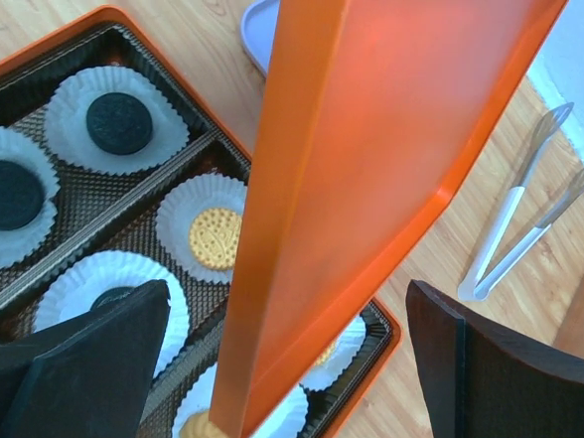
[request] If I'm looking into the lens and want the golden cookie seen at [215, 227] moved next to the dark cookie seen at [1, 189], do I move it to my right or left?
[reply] right
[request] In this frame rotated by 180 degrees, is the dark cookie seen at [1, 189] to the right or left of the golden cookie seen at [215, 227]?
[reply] right
